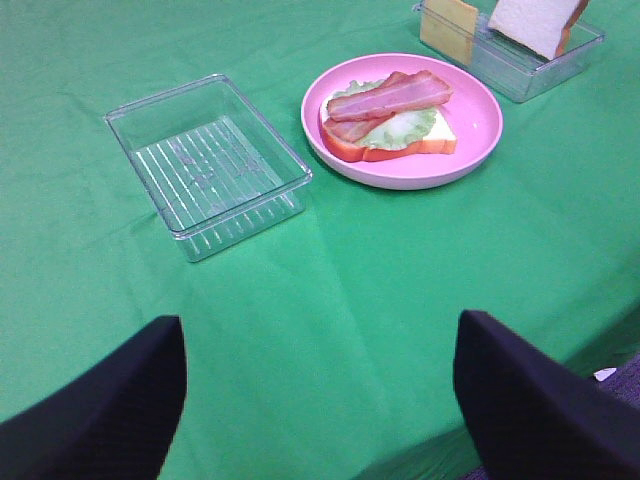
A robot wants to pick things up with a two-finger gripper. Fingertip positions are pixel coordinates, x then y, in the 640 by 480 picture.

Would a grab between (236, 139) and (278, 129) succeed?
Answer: Yes

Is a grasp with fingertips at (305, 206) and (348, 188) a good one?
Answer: No

